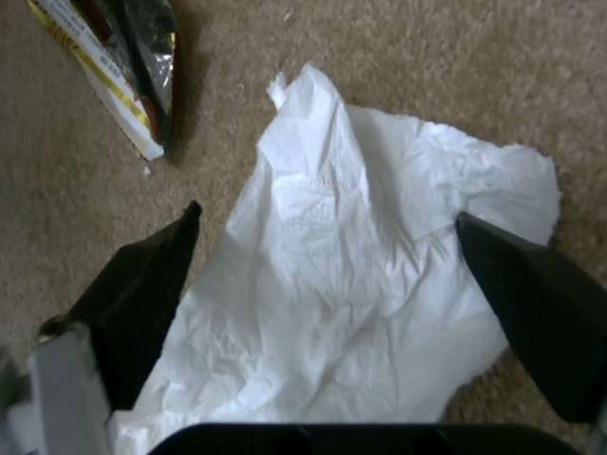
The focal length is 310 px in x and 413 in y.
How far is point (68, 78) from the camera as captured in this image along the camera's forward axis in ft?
0.574

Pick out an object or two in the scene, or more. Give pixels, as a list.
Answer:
- sheet (355, 297)

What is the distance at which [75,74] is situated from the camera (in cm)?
17.3
